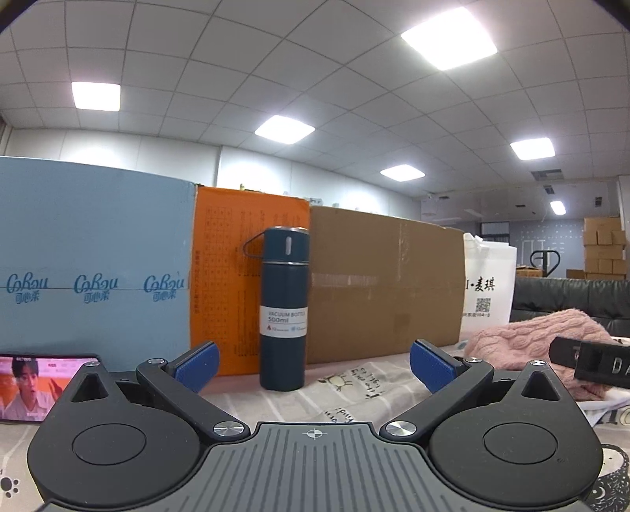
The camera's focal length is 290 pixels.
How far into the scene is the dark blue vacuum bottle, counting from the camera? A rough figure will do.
Approx. 37 cm

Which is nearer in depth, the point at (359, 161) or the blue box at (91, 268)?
The blue box at (91, 268)

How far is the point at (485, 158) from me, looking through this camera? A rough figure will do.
Approx. 349 cm

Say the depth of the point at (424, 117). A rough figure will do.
Approx. 279 cm

